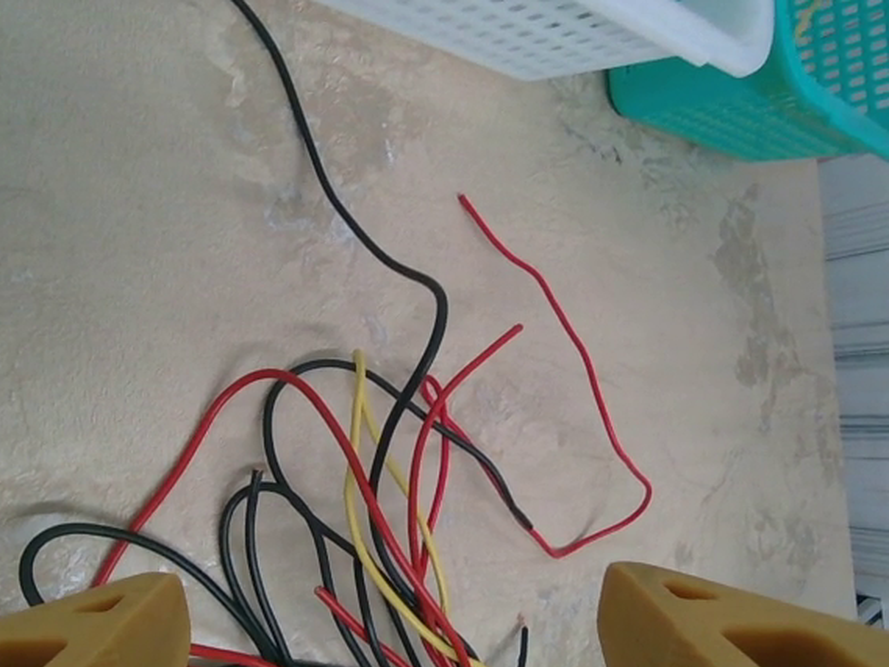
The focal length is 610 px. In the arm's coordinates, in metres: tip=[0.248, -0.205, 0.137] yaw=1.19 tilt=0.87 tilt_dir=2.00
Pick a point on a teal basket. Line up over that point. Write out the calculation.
Teal basket: at (814, 102)
Spot straight below the gripper: (141, 521)
Error right in the picture ~ 0.267 m
Error up in the picture ~ 0.188 m
Picture right, in the arm's axes = (cos(yaw), sin(yaw)) = (cos(1.19), sin(1.19)) = (0.372, 0.928)
Picture up, in the arm's axes = (-sin(yaw), cos(yaw)) = (-0.928, 0.372)
Move = error right * picture right + error up * picture up = 0.267 * (0.372, 0.928) + 0.188 * (-0.928, 0.372) = (-0.075, 0.318) m
Target = tip + move = (0.248, -0.205) + (-0.075, 0.318) = (0.173, 0.113) m
Distance to move = sqrt((-0.075)**2 + 0.318**2) = 0.327 m
Lined up to begin with (within 0.02 m)? 0.327 >= 0.02, so no
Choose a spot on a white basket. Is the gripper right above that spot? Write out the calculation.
White basket: at (533, 39)
Spot straight below the gripper: (141, 521)
Error right in the picture ~ 0.130 m
Error up in the picture ~ 0.190 m
Picture right, in the arm's axes = (cos(yaw), sin(yaw)) = (cos(1.19), sin(1.19)) = (0.372, 0.928)
Picture up, in the arm's axes = (-sin(yaw), cos(yaw)) = (-0.928, 0.372)
Move = error right * picture right + error up * picture up = 0.130 * (0.372, 0.928) + 0.190 * (-0.928, 0.372) = (-0.128, 0.191) m
Target = tip + move = (0.248, -0.205) + (-0.128, 0.191) = (0.120, -0.014) m
Distance to move = sqrt((-0.128)**2 + 0.191**2) = 0.230 m
Lined up (within 0.02 m)? 0.230 >= 0.02, so no
